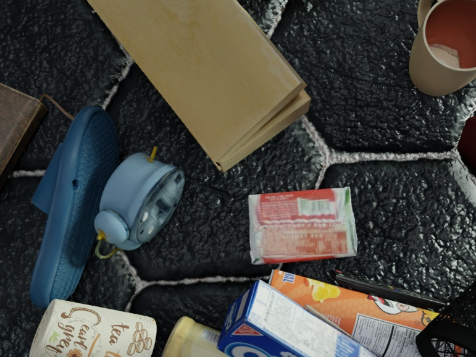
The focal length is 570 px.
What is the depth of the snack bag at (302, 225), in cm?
61.8
